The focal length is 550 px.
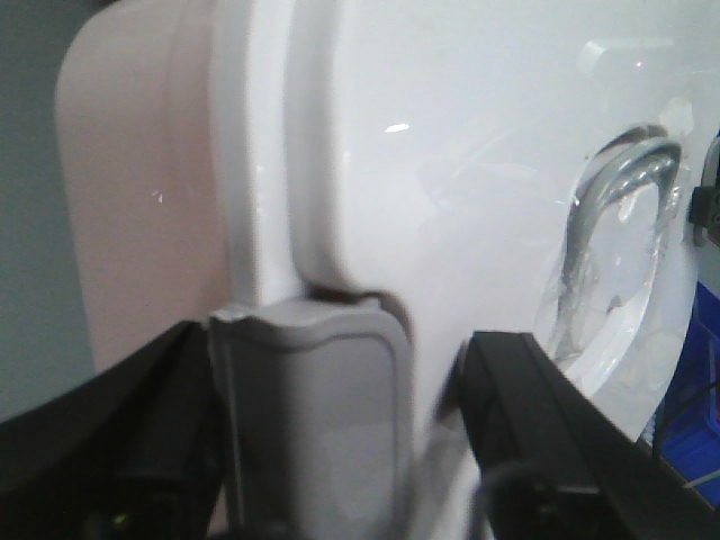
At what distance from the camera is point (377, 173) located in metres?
0.09

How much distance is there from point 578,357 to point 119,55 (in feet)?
0.64

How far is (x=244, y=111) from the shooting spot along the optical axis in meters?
0.08

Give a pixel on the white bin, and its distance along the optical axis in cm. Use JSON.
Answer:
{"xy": [450, 169], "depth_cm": 10.7}

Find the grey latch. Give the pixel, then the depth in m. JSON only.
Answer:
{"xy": [309, 394], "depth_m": 0.084}

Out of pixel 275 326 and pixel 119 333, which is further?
pixel 119 333

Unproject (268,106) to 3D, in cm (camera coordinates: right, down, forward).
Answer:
(-1.2, -2.0, 8.1)

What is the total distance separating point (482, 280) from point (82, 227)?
9.4cm

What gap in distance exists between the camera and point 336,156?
8.3 cm

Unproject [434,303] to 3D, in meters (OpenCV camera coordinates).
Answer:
(0.017, 0.011, 0.108)

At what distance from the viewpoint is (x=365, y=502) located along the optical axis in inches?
3.84

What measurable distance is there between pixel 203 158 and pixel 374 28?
3.6cm

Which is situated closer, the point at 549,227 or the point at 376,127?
the point at 376,127

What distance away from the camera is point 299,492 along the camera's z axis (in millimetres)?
91

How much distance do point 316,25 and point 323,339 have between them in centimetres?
4.5

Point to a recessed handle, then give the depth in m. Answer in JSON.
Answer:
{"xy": [619, 225], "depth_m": 0.197}

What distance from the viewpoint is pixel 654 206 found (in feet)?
0.71

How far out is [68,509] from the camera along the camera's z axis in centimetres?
6.4

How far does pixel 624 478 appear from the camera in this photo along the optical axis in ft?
0.23
